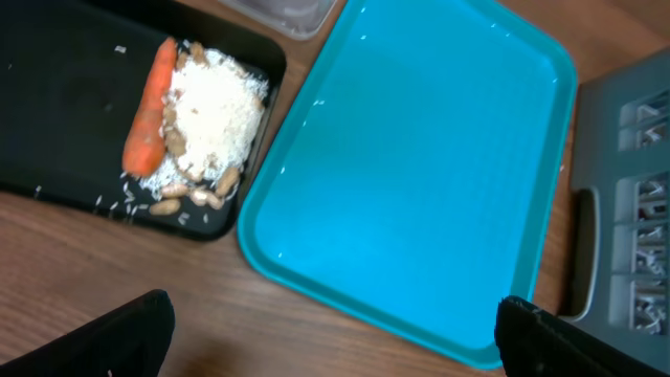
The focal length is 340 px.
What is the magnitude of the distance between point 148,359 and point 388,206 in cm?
27.6

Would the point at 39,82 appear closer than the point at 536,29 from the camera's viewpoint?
Yes

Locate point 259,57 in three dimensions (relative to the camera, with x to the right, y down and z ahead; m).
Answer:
(-0.071, -0.123, 0.316)

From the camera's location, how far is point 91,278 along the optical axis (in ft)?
0.849

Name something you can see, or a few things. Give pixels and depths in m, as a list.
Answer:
- small orange carrot [149, 110]: 0.270 m

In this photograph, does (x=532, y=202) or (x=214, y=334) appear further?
(x=532, y=202)

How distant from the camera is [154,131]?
266 millimetres

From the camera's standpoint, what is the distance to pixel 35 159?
0.262 m

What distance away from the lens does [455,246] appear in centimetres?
35.2

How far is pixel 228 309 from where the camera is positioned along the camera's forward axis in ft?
0.927

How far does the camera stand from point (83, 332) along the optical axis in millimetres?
67

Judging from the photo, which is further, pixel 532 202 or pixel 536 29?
pixel 536 29

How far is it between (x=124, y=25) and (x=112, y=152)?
0.389ft

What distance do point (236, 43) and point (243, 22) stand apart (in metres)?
0.046

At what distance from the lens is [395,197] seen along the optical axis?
1.128ft

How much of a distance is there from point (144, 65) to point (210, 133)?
3.47 inches

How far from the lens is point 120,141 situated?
0.281m

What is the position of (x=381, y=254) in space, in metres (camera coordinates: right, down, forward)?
(0.044, 0.063, 0.327)
